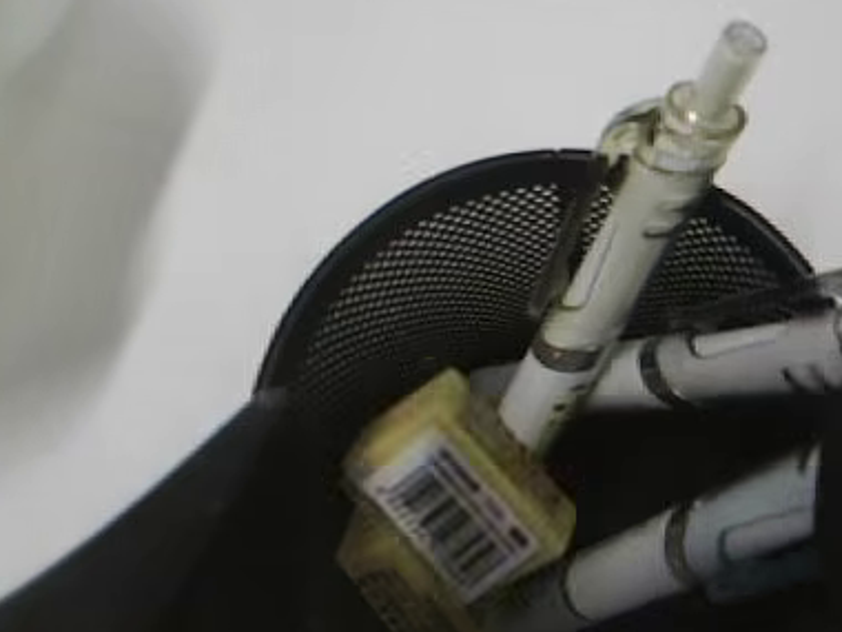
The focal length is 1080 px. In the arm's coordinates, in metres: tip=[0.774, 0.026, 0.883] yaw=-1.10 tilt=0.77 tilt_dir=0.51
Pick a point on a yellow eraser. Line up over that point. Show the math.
Yellow eraser: at (448, 491)
Going straight down, the gripper lands at: (580, 519)
Offset right in the picture ≈ -0.019 m
Offset up in the picture ≈ 0.004 m
Picture right, in the arm's axes = (cos(yaw), sin(yaw)) = (cos(-1.10), sin(-1.10)) = (0.454, -0.891)
Picture up, in the arm's axes = (-sin(yaw), cos(yaw)) = (0.891, 0.454)
Move = offset right × picture right + offset up × picture up = -0.019 × (0.454, -0.891) + 0.004 × (0.891, 0.454) = (-0.005, 0.019) m
New position = tip + move = (0.774, 0.026) + (-0.005, 0.019) = (0.769, 0.045) m
Distance to move = √((-0.005)² + 0.019²) = 0.01965 m
Lined up to begin with (within 0.02 m)? 0.01965 < 0.02, so yes
